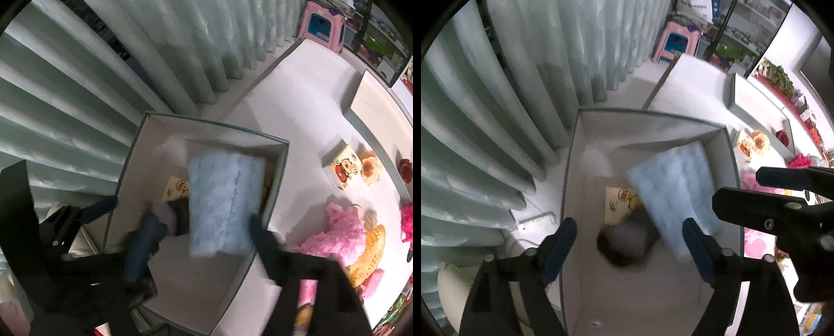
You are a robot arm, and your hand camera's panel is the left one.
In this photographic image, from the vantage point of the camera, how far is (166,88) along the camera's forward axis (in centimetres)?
64.1

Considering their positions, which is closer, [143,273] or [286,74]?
[143,273]

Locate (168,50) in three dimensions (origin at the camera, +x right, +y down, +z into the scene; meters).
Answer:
(-0.152, -0.486, 0.528)

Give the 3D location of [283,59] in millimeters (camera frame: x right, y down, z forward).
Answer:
(186, -263, 295)

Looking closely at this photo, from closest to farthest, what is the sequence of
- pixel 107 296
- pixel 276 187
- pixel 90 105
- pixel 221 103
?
pixel 107 296, pixel 276 187, pixel 90 105, pixel 221 103

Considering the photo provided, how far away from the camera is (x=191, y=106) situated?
2.745ft

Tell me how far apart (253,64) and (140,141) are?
3.324 feet

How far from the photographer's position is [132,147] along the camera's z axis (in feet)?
0.712

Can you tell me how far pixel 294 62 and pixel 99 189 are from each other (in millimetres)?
1007

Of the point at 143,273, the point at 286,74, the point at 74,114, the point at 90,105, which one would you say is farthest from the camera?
the point at 90,105

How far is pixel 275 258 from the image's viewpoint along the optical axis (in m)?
0.081

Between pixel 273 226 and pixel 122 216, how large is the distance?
0.241 metres

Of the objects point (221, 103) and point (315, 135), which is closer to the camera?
point (315, 135)

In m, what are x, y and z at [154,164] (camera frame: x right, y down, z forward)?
(-0.091, -0.007, 0.279)

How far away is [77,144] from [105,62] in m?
0.318

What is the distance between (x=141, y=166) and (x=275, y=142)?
0.644ft

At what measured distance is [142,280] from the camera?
0.089 meters

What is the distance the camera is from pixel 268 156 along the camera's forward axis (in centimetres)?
22.9

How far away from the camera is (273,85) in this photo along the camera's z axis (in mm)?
287

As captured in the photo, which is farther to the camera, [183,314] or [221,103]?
[221,103]

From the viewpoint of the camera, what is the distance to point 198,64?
63.1cm

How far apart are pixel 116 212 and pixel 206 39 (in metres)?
0.725

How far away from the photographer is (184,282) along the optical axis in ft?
0.792
